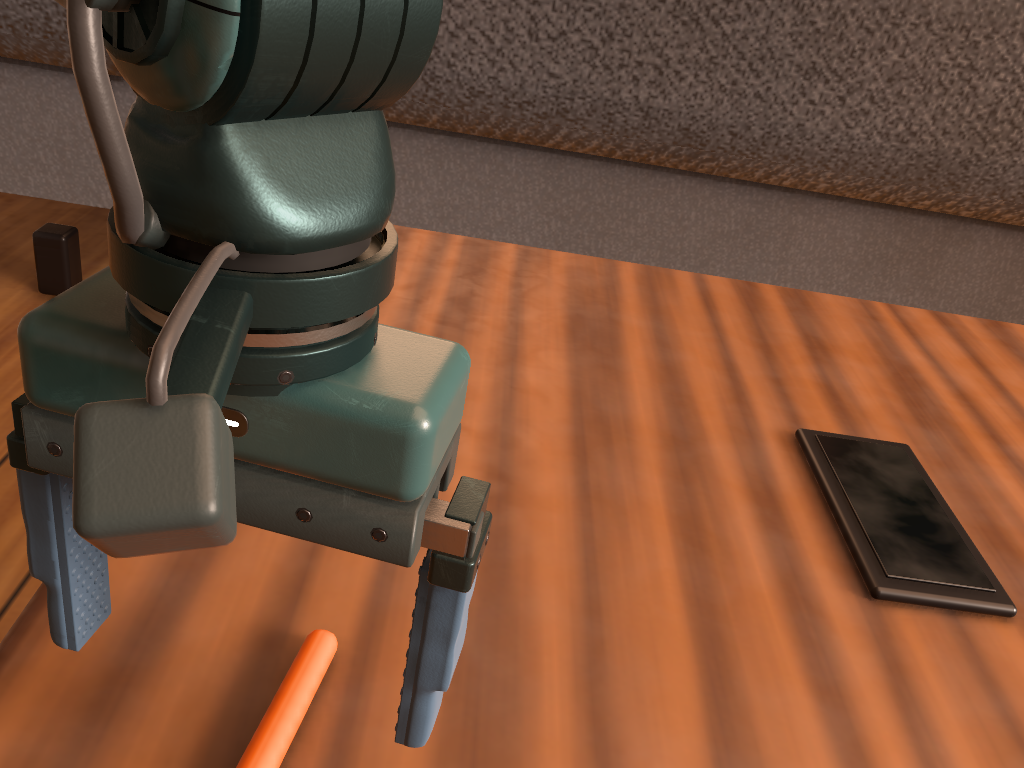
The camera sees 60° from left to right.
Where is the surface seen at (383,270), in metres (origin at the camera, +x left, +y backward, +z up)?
(0.031, -0.218, 0.028)

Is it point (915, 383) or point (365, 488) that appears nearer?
point (365, 488)

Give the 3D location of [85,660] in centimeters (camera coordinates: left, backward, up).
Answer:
(17.0, -35.6, -11.0)

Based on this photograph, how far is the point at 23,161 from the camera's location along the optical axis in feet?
4.517

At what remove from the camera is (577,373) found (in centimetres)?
63.2

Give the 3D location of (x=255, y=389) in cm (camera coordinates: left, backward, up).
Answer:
(6.2, -21.6, -0.1)

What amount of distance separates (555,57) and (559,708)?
40.10 inches

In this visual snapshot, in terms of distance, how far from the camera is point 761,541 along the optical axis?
495 millimetres

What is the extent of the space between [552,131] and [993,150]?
0.623 m

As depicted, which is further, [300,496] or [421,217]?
[421,217]

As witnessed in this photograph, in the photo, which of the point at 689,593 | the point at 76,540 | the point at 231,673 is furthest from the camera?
the point at 689,593

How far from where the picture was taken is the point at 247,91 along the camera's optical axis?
17.5cm

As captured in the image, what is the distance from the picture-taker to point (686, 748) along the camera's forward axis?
36.5cm

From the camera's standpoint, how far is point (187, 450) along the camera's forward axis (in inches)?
6.00

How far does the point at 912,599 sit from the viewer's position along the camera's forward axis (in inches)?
18.27

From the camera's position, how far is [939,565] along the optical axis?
0.485 metres

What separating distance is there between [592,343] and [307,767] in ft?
1.348

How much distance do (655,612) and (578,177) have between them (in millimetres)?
1034

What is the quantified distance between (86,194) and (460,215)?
58.7cm

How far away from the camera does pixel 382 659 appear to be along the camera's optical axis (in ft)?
1.247

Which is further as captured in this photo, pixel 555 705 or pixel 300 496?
pixel 555 705

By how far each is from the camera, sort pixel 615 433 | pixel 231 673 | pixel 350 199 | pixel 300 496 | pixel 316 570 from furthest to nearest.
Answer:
pixel 615 433 > pixel 316 570 > pixel 231 673 > pixel 300 496 > pixel 350 199

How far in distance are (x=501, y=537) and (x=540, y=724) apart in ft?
0.381
